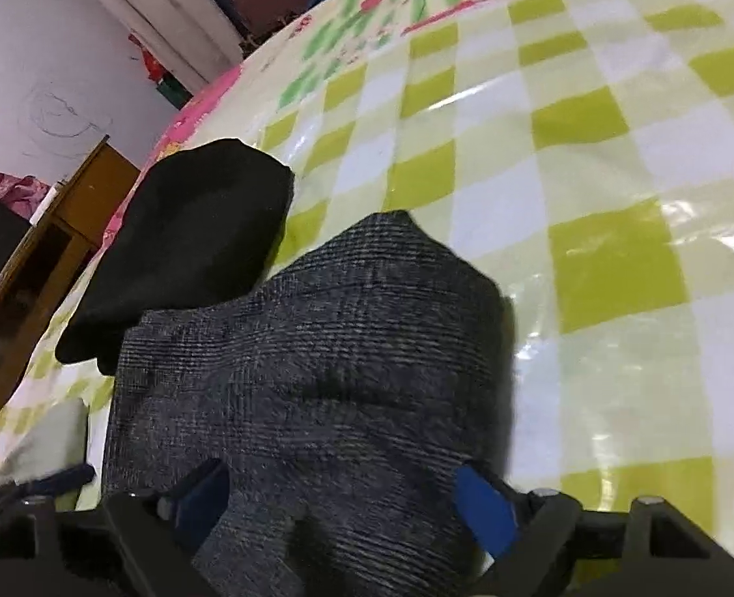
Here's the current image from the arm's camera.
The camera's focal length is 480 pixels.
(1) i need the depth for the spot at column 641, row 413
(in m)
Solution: 0.14 metres
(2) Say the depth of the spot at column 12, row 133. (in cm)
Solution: 149 centimetres
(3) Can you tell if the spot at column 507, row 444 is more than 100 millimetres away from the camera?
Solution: yes
